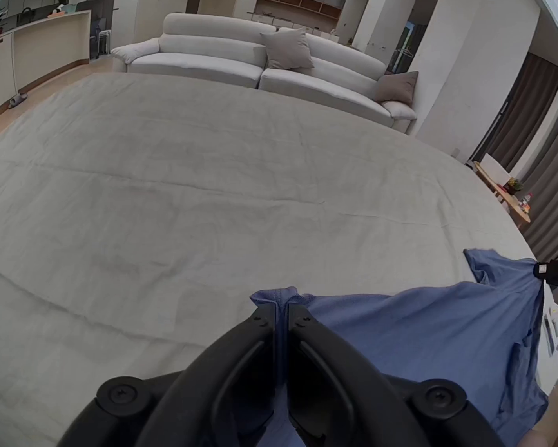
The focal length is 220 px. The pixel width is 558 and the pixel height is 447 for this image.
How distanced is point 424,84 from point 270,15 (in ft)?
14.879

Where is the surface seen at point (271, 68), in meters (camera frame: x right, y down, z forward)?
(-0.074, -1.371, 1.653)

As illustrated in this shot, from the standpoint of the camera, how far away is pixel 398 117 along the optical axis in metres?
1.542

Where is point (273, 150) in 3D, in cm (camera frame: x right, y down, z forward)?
(-1.2, -14.7, 43.0)

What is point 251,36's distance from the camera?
62.04 inches

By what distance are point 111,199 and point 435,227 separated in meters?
0.595

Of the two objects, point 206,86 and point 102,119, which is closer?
point 102,119

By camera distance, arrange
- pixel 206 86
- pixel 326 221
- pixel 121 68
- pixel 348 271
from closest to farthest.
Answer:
pixel 348 271 < pixel 326 221 < pixel 206 86 < pixel 121 68

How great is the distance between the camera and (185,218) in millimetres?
270

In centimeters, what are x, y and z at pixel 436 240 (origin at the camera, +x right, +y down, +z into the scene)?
(31.6, 3.9, 37.6)

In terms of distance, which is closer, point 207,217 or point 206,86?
point 207,217

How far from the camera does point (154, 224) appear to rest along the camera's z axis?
25.1 cm

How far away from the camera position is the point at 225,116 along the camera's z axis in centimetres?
48.6

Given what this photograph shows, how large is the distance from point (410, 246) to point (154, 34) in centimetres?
579.3

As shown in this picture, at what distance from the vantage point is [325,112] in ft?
2.347

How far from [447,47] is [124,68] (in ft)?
8.823

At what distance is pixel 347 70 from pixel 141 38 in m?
4.212

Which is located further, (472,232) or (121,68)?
(121,68)

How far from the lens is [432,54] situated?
1243 millimetres

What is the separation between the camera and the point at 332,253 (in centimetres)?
29.3

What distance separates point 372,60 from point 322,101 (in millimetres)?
963

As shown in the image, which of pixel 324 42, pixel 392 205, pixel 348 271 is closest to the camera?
pixel 348 271

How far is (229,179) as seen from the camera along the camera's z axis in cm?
33.9
